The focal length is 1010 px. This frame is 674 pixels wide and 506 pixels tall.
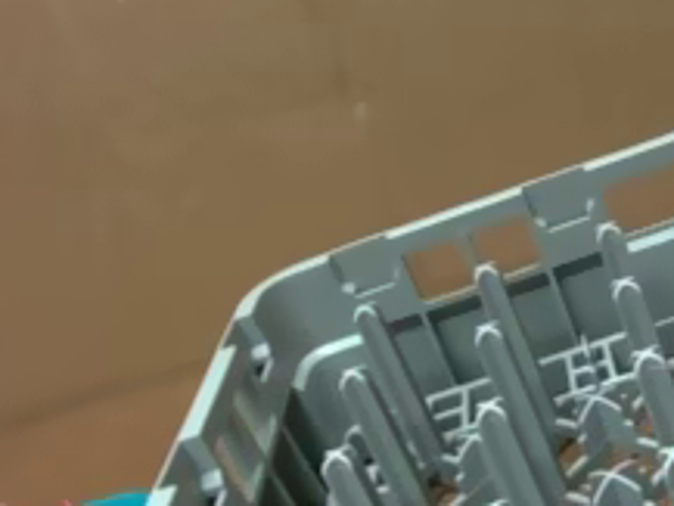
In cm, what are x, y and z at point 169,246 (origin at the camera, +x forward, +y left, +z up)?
(66.9, 10.1, 0.3)

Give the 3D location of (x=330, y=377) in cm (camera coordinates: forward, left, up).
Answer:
(46.4, 0.1, -5.6)

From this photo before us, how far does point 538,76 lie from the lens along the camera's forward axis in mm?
575

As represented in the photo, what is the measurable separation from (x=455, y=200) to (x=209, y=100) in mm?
155

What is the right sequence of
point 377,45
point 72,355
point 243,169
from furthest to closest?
point 72,355
point 243,169
point 377,45

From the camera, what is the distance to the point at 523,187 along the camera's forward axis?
443 mm

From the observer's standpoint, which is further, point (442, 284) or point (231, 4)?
point (231, 4)

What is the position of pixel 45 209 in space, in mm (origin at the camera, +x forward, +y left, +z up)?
(678, 176, 26)

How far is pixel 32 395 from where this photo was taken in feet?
2.418

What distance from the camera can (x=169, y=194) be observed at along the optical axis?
65.4 centimetres

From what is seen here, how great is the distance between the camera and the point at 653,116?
1.863 ft

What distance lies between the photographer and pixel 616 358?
0.441 meters

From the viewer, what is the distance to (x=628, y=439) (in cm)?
38.6

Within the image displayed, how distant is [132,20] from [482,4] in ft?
0.663

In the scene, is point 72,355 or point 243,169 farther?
point 72,355

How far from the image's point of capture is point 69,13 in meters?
0.623

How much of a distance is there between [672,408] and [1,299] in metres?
0.487

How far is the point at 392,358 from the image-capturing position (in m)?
0.446

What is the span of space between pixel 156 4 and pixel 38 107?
0.330 feet

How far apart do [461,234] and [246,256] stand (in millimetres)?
232

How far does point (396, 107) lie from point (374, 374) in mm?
202

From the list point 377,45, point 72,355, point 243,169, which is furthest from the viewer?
point 72,355
